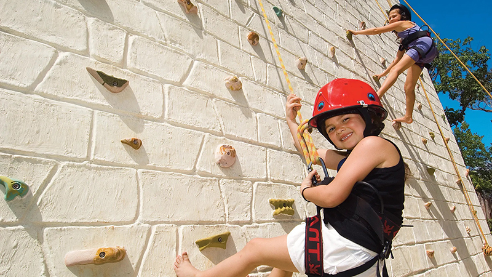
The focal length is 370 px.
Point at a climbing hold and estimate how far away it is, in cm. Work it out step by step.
Location: (95, 256)
Edge pixels: (65, 259), (125, 253)
Apparent size = √((125 − 65)² + (259 − 253)²) = 60 px
Actual size ≈ 19.3 cm
Depth = focal length × actual size ÷ apparent size = 370 × 19.3 ÷ 60 = 119.0 cm
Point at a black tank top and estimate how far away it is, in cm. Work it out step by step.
Location: (389, 199)
Edge pixels: (346, 238), (403, 160)
Apparent size = √((403 − 346)² + (238 − 160)²) = 97 px
Actual size ≈ 33.7 cm
Depth = focal length × actual size ÷ apparent size = 370 × 33.7 ÷ 97 = 128.5 cm
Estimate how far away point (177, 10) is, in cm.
177.8
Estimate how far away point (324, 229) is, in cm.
132.8
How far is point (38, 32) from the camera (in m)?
1.304
